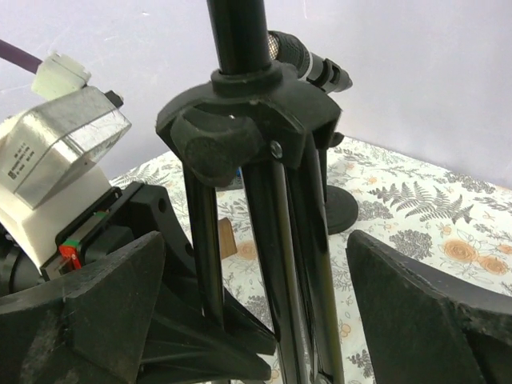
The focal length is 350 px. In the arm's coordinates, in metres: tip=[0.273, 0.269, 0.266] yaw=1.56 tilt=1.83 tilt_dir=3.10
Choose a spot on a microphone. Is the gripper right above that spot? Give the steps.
Microphone: at (320, 71)
Where the gripper would land: (255, 238)
Error right in the image ≈ 0.072 m
Error up in the image ≈ 0.300 m
Image right, in the arm's axes = (cos(yaw), sin(yaw)) = (cos(1.56), sin(1.56)) = (0.011, 1.000)
Image up, in the arm's axes = (-sin(yaw), cos(yaw)) = (-1.000, 0.011)
Move = error right × image right + error up × image up = 0.072 × (0.011, 1.000) + 0.300 × (-1.000, 0.011) = (-0.299, 0.075) m
Target = tip + move = (0.273, 0.269) + (-0.299, 0.075) = (-0.026, 0.344) m
Distance to move = √((-0.299)² + 0.075²) = 0.308 m
Lined up (within 0.02 m)? 0.308 ≥ 0.02, so no
